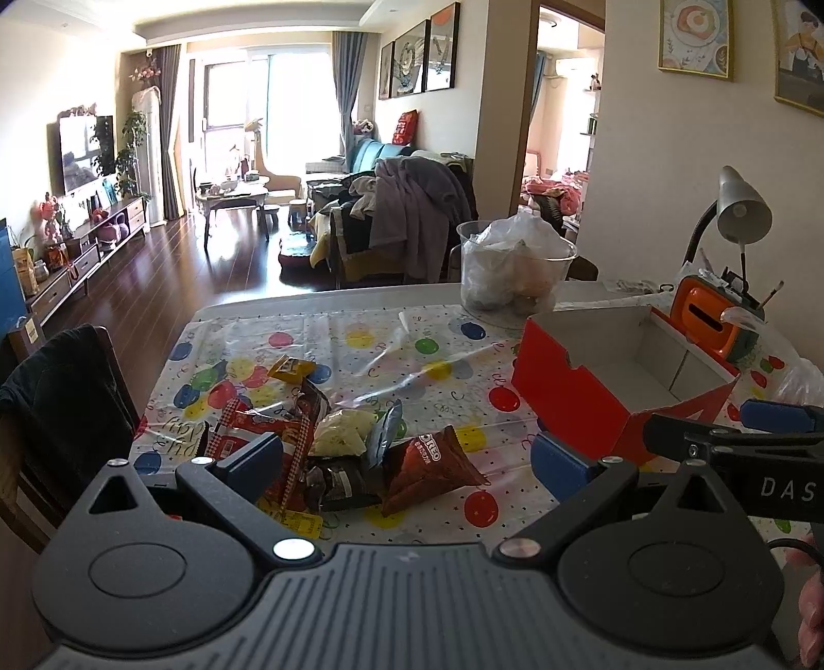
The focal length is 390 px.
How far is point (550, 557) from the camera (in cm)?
5.7
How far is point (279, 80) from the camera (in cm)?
359.8
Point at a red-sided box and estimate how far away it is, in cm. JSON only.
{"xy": [631, 359], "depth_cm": 60.4}
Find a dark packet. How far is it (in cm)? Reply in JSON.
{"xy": [427, 466], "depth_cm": 33.9}
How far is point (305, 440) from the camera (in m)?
0.36
